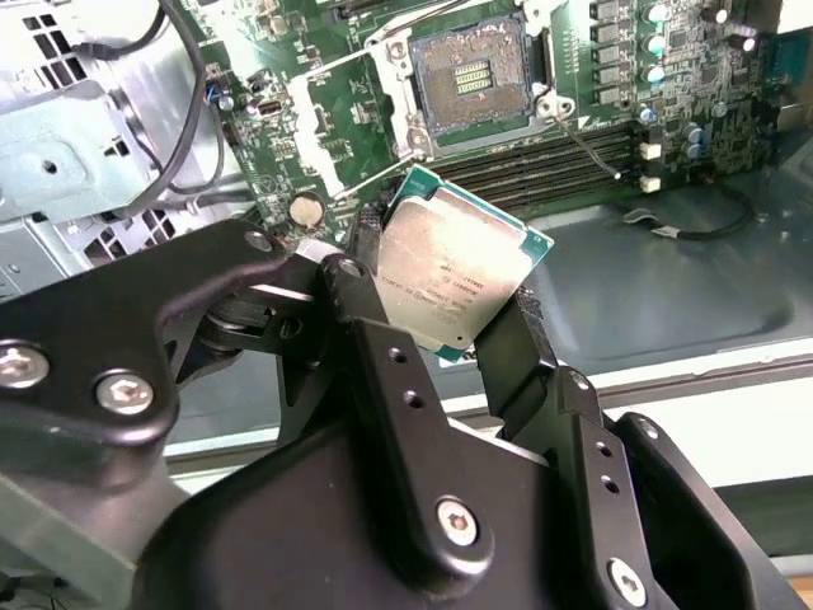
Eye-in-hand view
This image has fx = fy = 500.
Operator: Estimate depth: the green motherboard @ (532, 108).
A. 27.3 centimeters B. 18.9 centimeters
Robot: A
